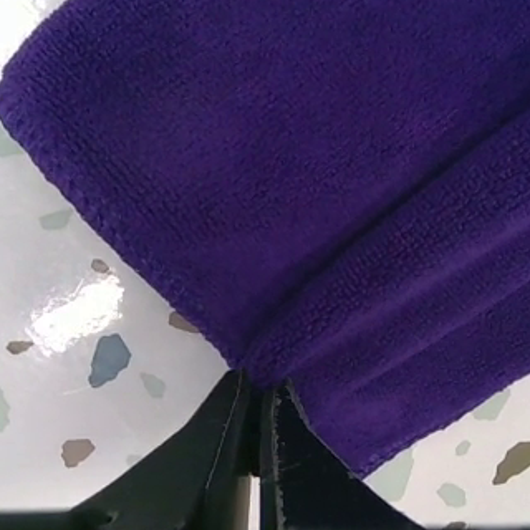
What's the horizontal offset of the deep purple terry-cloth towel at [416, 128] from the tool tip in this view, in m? From here, 0.036 meters to the right.
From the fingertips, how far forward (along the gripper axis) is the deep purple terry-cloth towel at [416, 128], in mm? 38 millimeters in the pointing direction.
